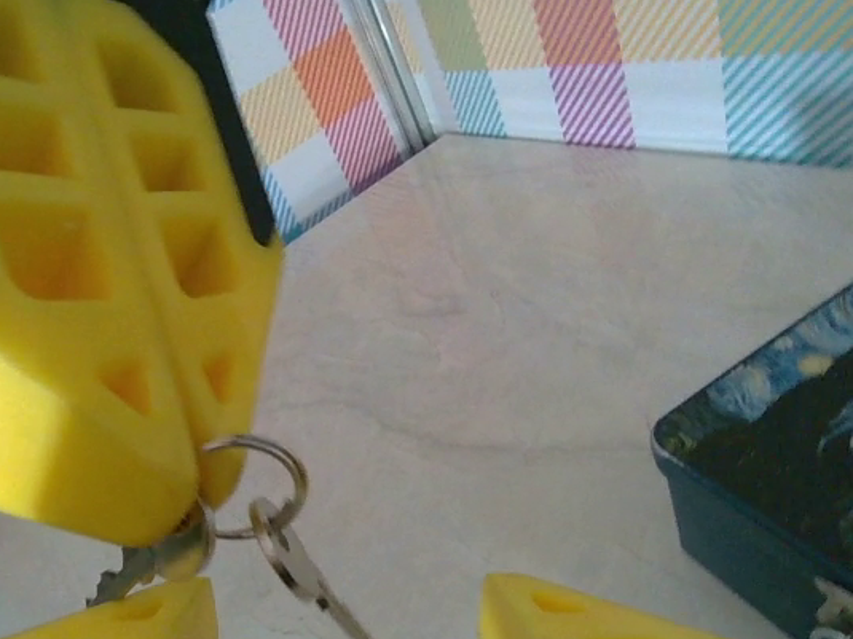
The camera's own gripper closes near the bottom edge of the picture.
Q: How far would my fingertips travel in a straight line to get to the starry tin seen at [774, 450]?
A: 20.4 centimeters
